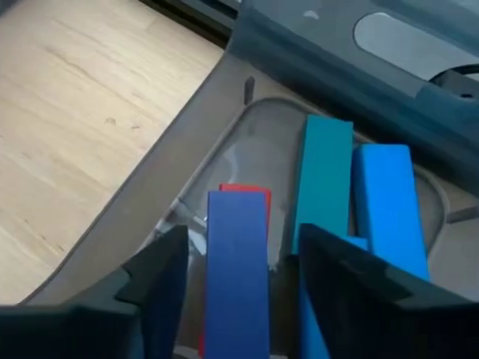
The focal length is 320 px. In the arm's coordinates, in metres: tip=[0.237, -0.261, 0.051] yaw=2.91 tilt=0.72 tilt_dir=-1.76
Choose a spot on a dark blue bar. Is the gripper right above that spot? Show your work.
Dark blue bar: pixel (238, 269)
Where the gripper would land: (241, 242)
Offset right in the image ≈ -0.001 m
Offset up in the image ≈ -0.009 m
Image right, in the arm's axes = (cos(yaw), sin(yaw)) = (cos(2.91), sin(2.91)) = (-0.973, 0.230)
Image up, in the arm's axes = (-sin(yaw), cos(yaw)) = (-0.230, -0.973)
Move = offset right × image right + offset up × image up = -0.001 × (-0.973, 0.230) + (-0.009) × (-0.230, -0.973) = (0.003, 0.009) m
Goal = tip + move = (0.237, -0.261) + (0.003, 0.009) = (0.240, -0.252) m
Distance to move = √(0.003² + 0.009²) = 0.009 m
Lined up (within 0.02 m)? 0.009 < 0.02, so yes
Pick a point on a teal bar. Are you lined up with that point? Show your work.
Teal bar: pixel (322, 179)
Where the gripper would land: (241, 242)
Offset right in the image ≈ 0.040 m
Offset up in the image ≈ 0.033 m
Image right, in the arm's axes = (cos(yaw), sin(yaw)) = (cos(2.91), sin(2.91)) = (-0.973, 0.230)
Image up, in the arm's axes = (-sin(yaw), cos(yaw)) = (-0.230, -0.973)
Move = offset right × image right + offset up × image up = 0.040 × (-0.973, 0.230) + 0.033 × (-0.230, -0.973) = (-0.047, -0.023) m
Goal = tip + move = (0.237, -0.261) + (-0.047, -0.023) = (0.190, -0.284) m
Distance to move = √((-0.047)² + (-0.023)²) = 0.052 m
Lined up (within 0.02 m)? 0.052 ≥ 0.02, so no
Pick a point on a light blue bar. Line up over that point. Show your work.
Light blue bar: pixel (382, 203)
Where the gripper would land: (241, 242)
Offset right in the image ≈ 0.068 m
Offset up in the image ≈ 0.022 m
Image right, in the arm's axes = (cos(yaw), sin(yaw)) = (cos(2.91), sin(2.91)) = (-0.973, 0.230)
Image up, in the arm's axes = (-sin(yaw), cos(yaw)) = (-0.230, -0.973)
Move = offset right × image right + offset up × image up = 0.068 × (-0.973, 0.230) + 0.022 × (-0.230, -0.973) = (-0.071, -0.006) m
Goal = tip + move = (0.237, -0.261) + (-0.071, -0.006) = (0.166, -0.267) m
Distance to move = √((-0.071)² + (-0.006)²) = 0.071 m
Already lined up (within 0.02 m)? 0.071 ≥ 0.02, so no
